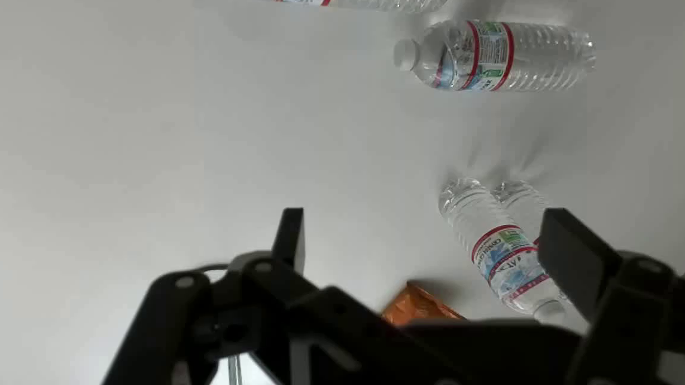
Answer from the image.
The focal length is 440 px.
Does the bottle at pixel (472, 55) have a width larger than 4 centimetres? Yes
